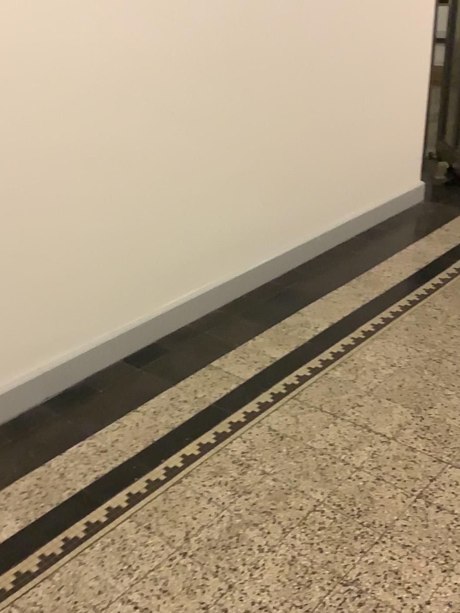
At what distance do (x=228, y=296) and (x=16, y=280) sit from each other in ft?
3.87

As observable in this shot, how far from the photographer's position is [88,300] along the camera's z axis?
2718mm

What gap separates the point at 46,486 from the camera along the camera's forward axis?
85.7 inches

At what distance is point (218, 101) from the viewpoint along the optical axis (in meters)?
2.97

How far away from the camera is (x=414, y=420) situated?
7.97ft

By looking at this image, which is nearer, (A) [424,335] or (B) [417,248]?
(A) [424,335]

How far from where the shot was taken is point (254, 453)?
2.29 metres

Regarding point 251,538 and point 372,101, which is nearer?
point 251,538

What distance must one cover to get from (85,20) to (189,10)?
52 centimetres

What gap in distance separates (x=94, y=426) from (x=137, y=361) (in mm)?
466

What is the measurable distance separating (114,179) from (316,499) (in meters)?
1.39

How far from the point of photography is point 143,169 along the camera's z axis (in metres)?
2.76

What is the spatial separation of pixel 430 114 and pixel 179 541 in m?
3.47

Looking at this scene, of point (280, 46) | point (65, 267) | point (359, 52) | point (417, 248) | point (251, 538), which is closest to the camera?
point (251, 538)

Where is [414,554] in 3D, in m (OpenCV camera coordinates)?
(0.49, 0.66, 1.87)

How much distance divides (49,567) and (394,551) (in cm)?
93

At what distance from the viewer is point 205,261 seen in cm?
319

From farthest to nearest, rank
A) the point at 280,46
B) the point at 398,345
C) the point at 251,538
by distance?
1. the point at 280,46
2. the point at 398,345
3. the point at 251,538

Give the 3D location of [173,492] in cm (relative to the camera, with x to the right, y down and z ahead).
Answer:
(-17, 57, 213)

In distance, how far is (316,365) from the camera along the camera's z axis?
2808mm

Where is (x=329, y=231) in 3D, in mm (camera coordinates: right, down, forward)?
(554, -416, 3892)

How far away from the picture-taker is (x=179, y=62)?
108 inches

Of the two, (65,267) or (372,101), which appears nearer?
(65,267)
